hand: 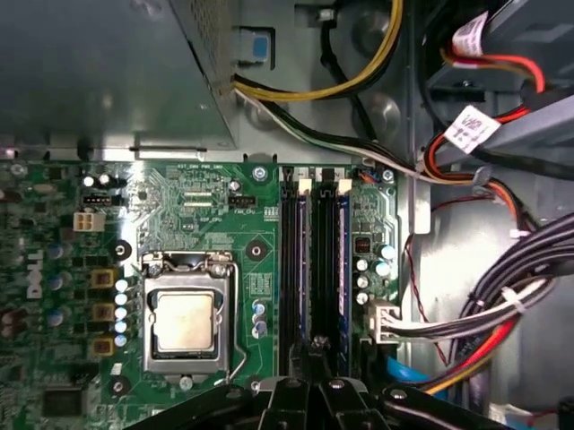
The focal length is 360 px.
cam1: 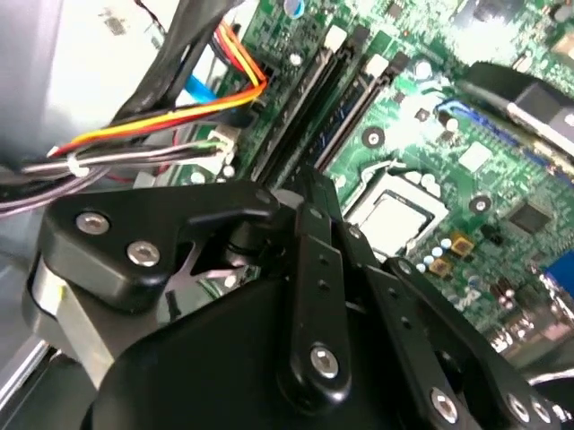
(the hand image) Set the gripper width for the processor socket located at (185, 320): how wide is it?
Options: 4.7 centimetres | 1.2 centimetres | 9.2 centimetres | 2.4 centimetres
4.7 centimetres
